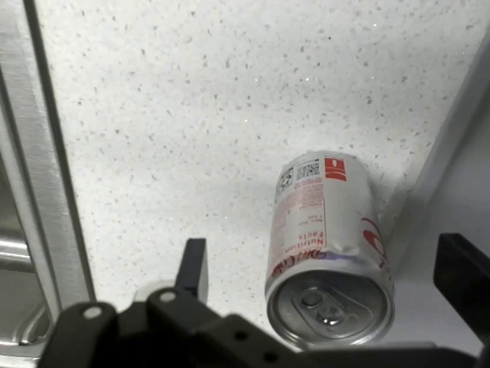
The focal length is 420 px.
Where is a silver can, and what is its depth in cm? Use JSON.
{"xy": [329, 284], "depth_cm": 17.4}
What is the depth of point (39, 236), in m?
0.324
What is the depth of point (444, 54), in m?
0.216
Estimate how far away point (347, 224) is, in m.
0.190
